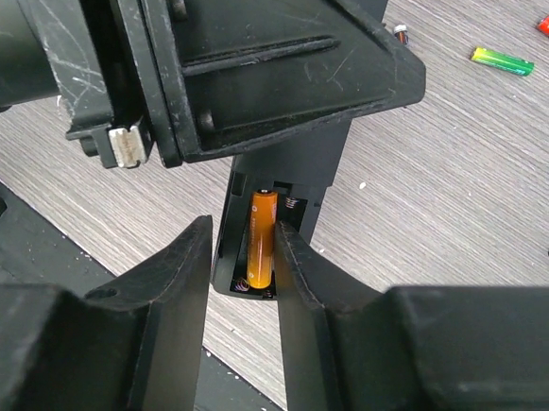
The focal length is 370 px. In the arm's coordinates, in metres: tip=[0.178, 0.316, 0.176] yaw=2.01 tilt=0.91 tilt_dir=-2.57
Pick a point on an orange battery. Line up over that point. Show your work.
Orange battery: pixel (260, 254)
Going straight down, the gripper lands at: (241, 228)
Error right in the image ≈ 0.009 m
Error up in the image ≈ -0.010 m
Image right, in the arm's axes = (cos(yaw), sin(yaw)) = (cos(2.01), sin(2.01)) = (-0.425, 0.905)
Image up, in the arm's axes = (-sin(yaw), cos(yaw)) = (-0.905, -0.425)
Move = error right · image right + error up · image up = 0.009 · (-0.425, 0.905) + (-0.010) · (-0.905, -0.425) = (0.005, 0.012) m
New position = tip + move = (0.178, 0.316) + (0.005, 0.012) = (0.183, 0.328) m
Distance to move = √(0.005² + 0.012²) = 0.013 m
Lined up before the move (within 0.02 m)? 0.013 < 0.02, so yes
